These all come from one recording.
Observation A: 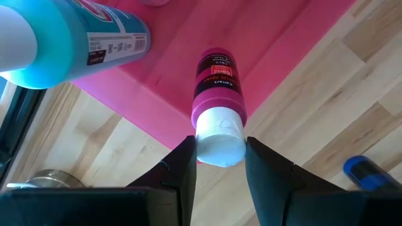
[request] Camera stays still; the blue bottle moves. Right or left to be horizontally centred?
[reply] right
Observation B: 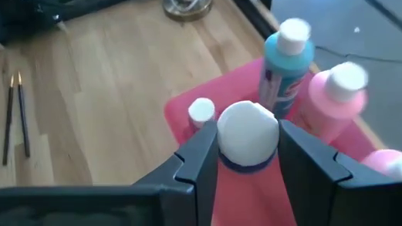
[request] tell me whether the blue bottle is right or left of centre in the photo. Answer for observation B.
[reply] right
